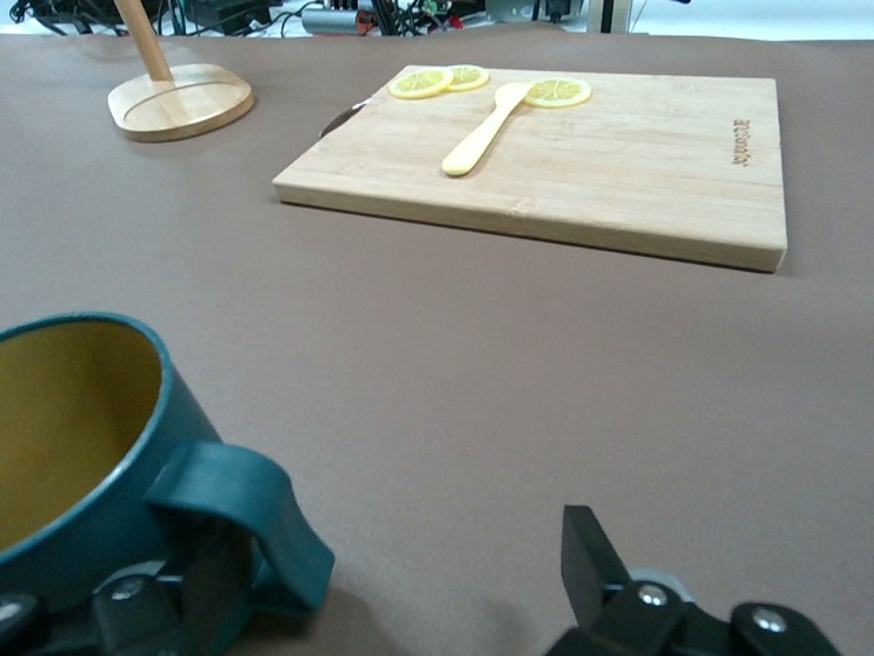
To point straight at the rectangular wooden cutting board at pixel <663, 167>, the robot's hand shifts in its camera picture up.
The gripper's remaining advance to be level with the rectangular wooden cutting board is 19.2 cm.
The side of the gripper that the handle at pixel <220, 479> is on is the left.
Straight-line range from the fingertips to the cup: 8.4 cm.
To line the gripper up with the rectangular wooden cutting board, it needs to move 15.4 cm to the right.
